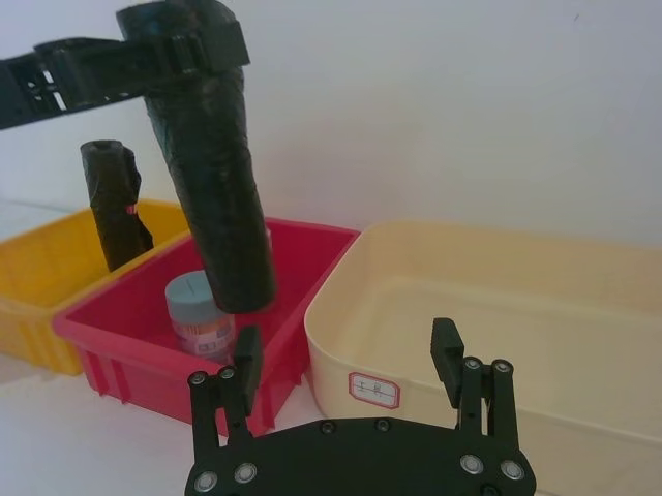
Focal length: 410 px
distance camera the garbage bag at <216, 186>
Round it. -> Roughly 0.21 meters from the viewpoint.
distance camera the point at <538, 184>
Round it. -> Roughly 0.43 meters from the viewpoint.
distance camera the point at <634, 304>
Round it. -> Roughly 0.41 meters from the viewpoint.
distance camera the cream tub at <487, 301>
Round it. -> Roughly 0.44 meters from the viewpoint.
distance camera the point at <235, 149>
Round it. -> Roughly 0.21 meters from the viewpoint.
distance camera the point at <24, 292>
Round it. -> Roughly 0.44 meters from the viewpoint.
